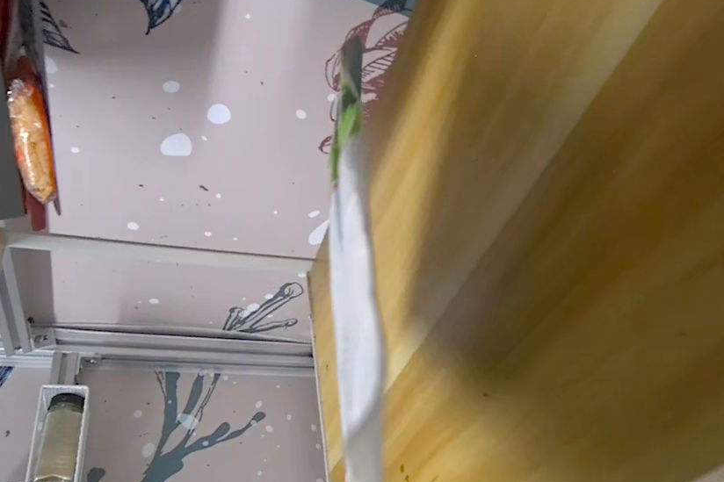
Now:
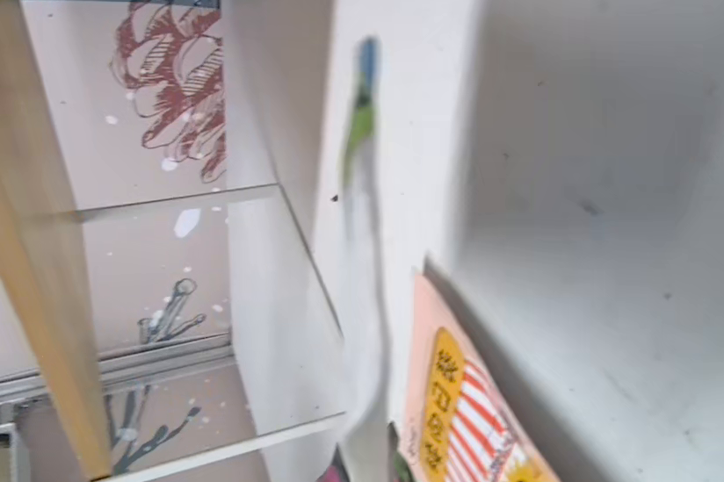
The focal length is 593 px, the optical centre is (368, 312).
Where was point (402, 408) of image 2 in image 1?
out of view
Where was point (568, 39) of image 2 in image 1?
out of view
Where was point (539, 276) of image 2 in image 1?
out of view
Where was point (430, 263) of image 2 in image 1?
out of view
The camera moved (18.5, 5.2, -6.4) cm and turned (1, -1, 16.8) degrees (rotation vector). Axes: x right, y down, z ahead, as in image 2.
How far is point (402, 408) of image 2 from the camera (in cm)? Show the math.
In image 1: out of view, so can't triangulate
Depth ≈ 31.7 cm
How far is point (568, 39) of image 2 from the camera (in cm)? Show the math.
In image 1: out of view, so can't triangulate
Depth ≈ 15.8 cm
